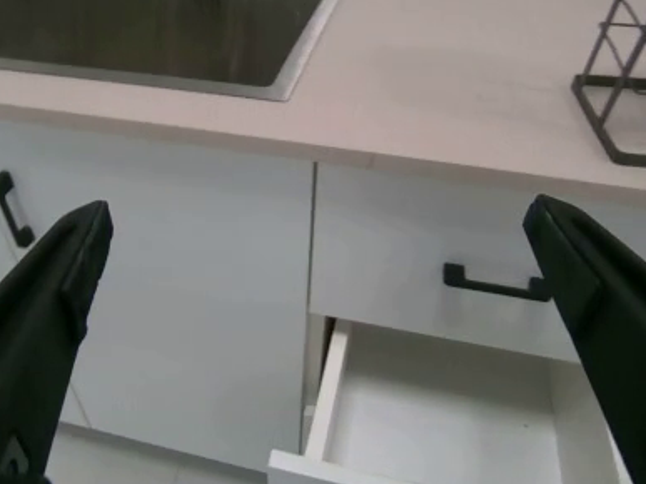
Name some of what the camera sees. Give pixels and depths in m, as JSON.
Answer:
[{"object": "white drawer", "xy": [453, 434], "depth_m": 0.728}, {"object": "steel sink", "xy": [69, 19], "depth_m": 0.903}]

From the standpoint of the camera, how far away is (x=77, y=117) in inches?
19.52

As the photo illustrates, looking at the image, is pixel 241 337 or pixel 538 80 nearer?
pixel 538 80

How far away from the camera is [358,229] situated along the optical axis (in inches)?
21.41

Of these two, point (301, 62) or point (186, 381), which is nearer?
point (301, 62)

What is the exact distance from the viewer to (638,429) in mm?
96

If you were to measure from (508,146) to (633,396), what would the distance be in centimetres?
42.0

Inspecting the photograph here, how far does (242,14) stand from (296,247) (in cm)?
46.4

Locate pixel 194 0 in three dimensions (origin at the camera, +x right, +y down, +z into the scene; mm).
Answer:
(-205, -380, 855)

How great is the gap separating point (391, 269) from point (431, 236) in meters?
0.060

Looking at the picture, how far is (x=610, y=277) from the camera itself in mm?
108

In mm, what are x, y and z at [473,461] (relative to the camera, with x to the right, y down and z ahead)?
(188, 279, 704)

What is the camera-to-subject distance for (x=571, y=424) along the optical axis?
0.689 meters

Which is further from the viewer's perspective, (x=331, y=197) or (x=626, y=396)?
(x=331, y=197)

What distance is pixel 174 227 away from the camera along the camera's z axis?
0.585 m

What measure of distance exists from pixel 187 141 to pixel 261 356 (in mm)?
323

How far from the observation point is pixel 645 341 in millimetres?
95

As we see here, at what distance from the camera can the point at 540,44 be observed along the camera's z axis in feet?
2.221
